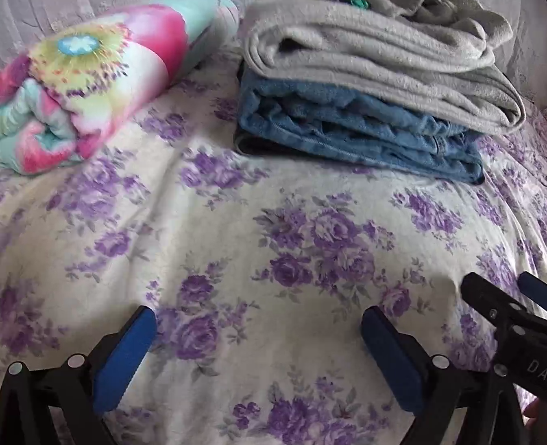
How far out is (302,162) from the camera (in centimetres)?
18.5

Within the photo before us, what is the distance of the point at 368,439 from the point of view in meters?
0.07

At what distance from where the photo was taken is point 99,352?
0.06m

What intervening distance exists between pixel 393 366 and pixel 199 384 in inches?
3.11

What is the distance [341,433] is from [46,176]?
253 millimetres

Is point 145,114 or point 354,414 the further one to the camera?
point 145,114

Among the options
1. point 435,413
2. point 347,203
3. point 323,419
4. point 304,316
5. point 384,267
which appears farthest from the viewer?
point 347,203

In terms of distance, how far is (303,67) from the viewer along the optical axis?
0.13m

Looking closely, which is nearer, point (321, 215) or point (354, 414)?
point (354, 414)

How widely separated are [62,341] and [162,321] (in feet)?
0.18

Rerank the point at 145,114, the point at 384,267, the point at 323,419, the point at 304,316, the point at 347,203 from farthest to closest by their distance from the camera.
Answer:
the point at 145,114
the point at 347,203
the point at 384,267
the point at 304,316
the point at 323,419

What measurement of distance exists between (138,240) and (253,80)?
0.403 feet

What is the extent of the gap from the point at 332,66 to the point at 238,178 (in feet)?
0.32

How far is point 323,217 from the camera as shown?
0.499 ft

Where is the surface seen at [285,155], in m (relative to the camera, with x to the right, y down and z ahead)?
(0.010, -0.051, 0.187)

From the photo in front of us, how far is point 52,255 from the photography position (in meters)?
0.10

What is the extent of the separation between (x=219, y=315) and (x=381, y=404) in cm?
9.0

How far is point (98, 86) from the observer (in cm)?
12.3

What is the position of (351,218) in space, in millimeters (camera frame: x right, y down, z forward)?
(50, -3, 155)

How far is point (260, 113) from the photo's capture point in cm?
16.2

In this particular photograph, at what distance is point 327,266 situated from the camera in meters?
0.13

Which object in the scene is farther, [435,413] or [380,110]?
[380,110]

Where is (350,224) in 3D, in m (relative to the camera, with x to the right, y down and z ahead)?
(0.048, 0.001, 0.152)
